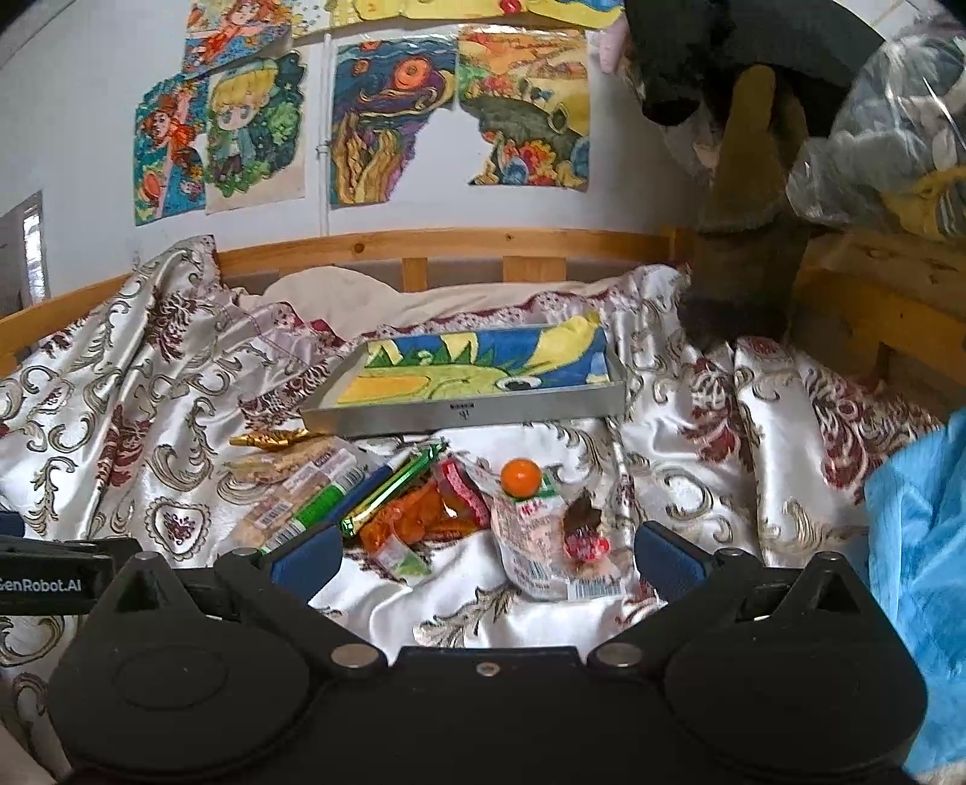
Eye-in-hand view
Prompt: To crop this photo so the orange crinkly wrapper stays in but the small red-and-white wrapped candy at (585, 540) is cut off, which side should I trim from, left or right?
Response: Right.

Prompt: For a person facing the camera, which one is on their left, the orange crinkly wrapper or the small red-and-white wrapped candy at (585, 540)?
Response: The small red-and-white wrapped candy.

